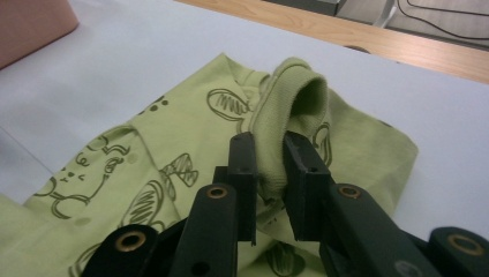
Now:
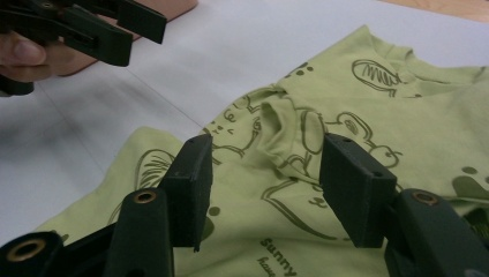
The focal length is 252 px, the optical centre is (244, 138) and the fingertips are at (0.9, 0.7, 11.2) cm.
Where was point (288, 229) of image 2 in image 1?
out of view
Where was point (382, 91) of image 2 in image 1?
[232, 121]
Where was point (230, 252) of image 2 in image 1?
out of view
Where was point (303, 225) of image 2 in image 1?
out of view
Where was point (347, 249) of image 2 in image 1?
out of view
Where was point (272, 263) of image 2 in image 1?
out of view
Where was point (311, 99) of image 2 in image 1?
[162, 136]
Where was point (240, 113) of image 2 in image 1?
[94, 156]
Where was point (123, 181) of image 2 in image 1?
out of view
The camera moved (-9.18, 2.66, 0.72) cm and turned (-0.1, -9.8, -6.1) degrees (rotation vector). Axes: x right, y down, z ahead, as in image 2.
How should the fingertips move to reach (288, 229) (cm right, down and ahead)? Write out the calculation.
Match in image 1: out of view, so can't triangulate
Depth ≈ 13.6 cm
Right of the camera = (x - centre x) * depth / focal length = (288 - 244) * 13.6 / 252 = 2.4 cm
Down from the camera = (y - centre y) * depth / focal length = (229 - 138) * 13.6 / 252 = 4.9 cm
From the fingertips = (right, down, depth) - fingertips = (2.4, 4.9, 13.6) - (0.9, 0.7, 11.2) = (1.5, 4.2, 2.4) cm
Between the fingers? no
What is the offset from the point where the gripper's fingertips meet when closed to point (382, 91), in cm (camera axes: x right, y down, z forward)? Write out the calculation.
Match in image 1: (232, 121)
Lens distortion: small
Without the rotation = (232, 121) rotated by (0.1, 9.8, 6.1) degrees = (277, 122)
Disparity in x = 277 - 382 = -105 px
Pixels from centre = 277 - 244 = 33 px
Depth = (focal length * move right - pixels from centre * move ahead) / disparity = (252 * (-9.18) - 33 * 0.72) / (-105) = (-2313.36 - 23.76) / (-105) = -2337.12 / (-105) = 22.3 cm
Right of the camera = (x - centre x) * depth / focal length = (382 - 244) * 22.3 / 252 = 12.2 cm
Down from the camera = (y - centre y) * depth / focal length = (91 - 138) * 22.3 / 252 = -4.2 cm
From the fingertips = (right, down, depth) - fingertips = (12.2, -4.2, 22.3) - (0.9, 0.7, 11.2) = (11.3, -4.9, 11.1) cm
Between the fingers? no
